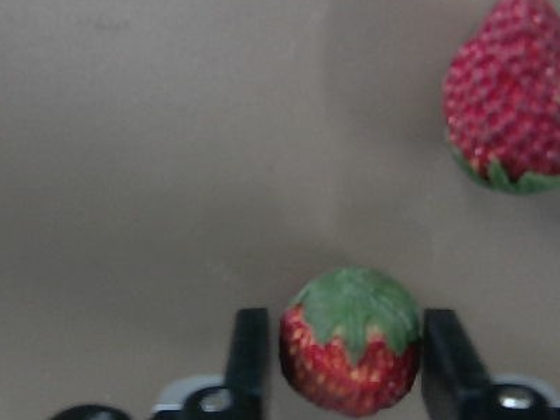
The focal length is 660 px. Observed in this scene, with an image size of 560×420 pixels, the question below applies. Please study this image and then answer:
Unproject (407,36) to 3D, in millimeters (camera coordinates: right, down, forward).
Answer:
(27, -36, 136)

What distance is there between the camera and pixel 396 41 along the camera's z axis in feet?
0.449

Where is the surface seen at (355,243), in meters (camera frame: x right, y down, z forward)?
(0.018, 0.008, 0.155)

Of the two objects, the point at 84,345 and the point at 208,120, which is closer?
the point at 208,120

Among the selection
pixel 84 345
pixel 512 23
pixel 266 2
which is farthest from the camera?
pixel 84 345

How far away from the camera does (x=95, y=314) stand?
16.5 centimetres

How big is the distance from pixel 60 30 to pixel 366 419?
0.121 meters

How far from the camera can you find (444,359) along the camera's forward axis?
13.2 centimetres

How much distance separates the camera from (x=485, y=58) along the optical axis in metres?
0.117

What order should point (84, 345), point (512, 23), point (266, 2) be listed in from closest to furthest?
1. point (512, 23)
2. point (266, 2)
3. point (84, 345)

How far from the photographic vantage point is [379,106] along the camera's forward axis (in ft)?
0.467

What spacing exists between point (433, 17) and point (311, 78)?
0.092 feet

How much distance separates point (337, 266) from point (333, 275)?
0.014 metres

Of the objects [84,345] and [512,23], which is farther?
[84,345]

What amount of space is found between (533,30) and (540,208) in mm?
53

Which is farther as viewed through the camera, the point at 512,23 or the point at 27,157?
the point at 27,157

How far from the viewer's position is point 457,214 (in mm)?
152

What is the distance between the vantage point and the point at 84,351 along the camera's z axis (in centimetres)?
16.9

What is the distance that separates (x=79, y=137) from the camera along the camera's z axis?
0.482ft

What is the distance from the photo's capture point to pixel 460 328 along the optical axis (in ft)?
0.469

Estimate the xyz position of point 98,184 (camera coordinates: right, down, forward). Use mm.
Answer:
(-41, -6, 151)

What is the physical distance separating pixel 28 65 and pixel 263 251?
6.5cm

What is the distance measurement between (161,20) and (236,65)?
1.8 centimetres
